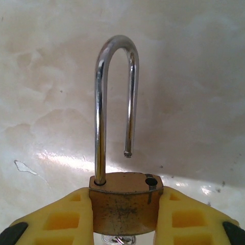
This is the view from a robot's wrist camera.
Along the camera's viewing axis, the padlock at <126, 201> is 3 inches out.
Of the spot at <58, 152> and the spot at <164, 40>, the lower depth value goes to the spot at <164, 40>.
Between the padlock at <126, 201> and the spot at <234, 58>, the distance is 3 inches.
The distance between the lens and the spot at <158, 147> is 4 inches.
